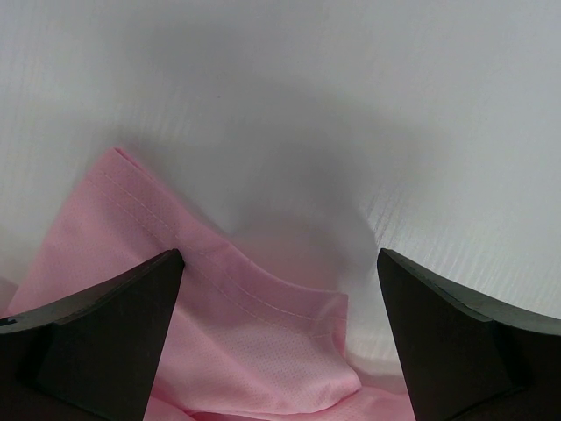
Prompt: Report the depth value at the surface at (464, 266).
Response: 0.157m

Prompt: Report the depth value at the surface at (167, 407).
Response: 0.160m

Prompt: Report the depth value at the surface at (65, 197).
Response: 0.144m

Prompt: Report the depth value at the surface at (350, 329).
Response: 0.161m

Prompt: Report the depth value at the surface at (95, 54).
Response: 0.134m

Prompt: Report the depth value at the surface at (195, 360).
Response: 0.161m

